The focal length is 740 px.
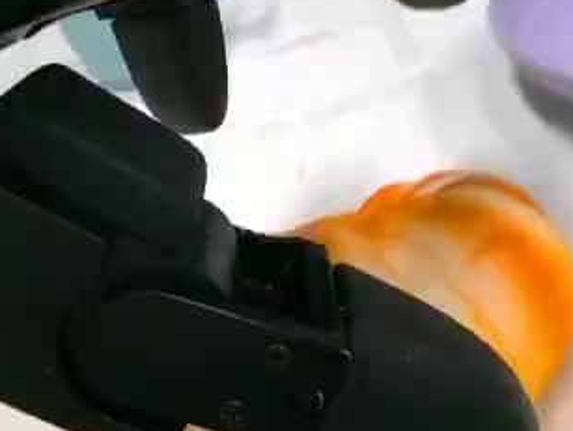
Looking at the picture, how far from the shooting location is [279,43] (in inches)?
16.82

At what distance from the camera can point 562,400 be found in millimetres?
170

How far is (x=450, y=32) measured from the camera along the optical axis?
358 millimetres

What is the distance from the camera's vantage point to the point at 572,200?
224mm

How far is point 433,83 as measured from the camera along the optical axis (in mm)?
320

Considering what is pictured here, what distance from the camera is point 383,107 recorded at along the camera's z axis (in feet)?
1.04

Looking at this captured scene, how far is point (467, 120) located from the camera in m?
0.28

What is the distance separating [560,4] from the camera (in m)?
0.30
